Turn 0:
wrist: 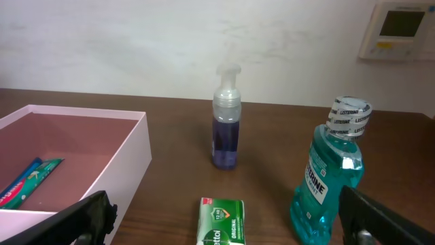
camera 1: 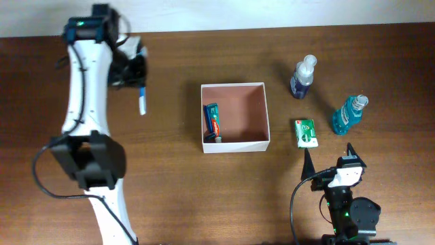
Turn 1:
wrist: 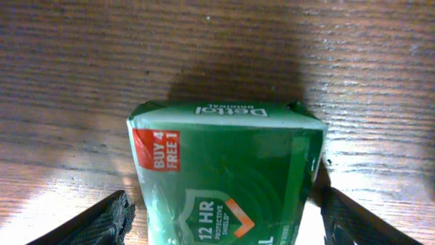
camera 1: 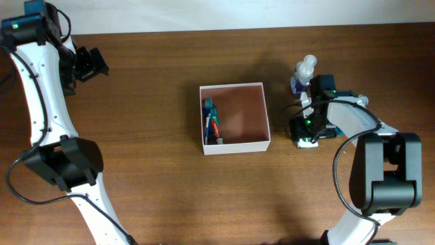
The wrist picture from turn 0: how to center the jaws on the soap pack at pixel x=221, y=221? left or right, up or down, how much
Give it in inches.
0.2 right and 5.3 down
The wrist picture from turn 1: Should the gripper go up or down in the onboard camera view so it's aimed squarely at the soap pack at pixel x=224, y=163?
up
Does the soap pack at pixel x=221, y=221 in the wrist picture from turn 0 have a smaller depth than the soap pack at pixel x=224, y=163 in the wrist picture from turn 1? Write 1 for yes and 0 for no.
0
